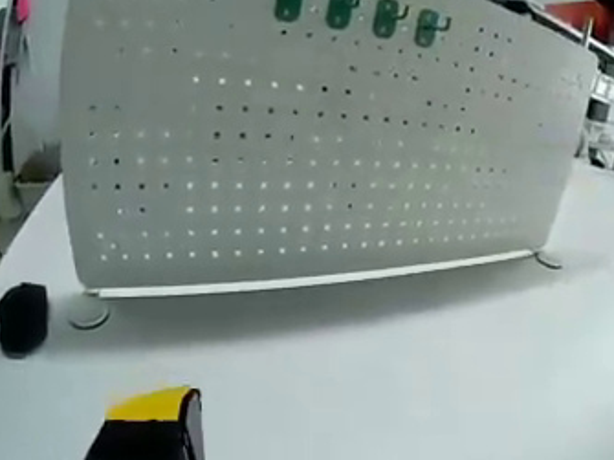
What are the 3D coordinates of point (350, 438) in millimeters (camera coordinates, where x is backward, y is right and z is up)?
(-277, 25, -166)

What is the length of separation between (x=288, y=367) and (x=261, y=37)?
1.003ft

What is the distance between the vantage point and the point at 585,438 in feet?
0.815

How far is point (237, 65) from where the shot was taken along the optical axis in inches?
13.41

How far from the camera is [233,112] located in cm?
36.1

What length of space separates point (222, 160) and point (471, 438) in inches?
13.50

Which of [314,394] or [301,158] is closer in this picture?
[314,394]

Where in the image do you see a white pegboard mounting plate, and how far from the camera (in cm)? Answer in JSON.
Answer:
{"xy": [321, 132], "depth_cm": 39.5}

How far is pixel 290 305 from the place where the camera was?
43.6 cm

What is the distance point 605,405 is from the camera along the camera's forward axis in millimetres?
279

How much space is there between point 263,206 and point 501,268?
378 mm

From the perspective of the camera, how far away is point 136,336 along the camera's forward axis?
0.360 meters

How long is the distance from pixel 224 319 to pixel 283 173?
16.6 cm

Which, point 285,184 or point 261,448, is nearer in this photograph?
point 261,448

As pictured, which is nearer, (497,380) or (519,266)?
(497,380)

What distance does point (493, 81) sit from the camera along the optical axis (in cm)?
42.1

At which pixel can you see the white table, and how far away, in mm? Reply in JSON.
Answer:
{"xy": [376, 398], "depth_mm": 317}

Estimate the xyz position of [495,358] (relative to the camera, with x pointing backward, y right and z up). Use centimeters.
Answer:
(-36.2, 19.3, -14.1)

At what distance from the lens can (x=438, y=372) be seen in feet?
1.134
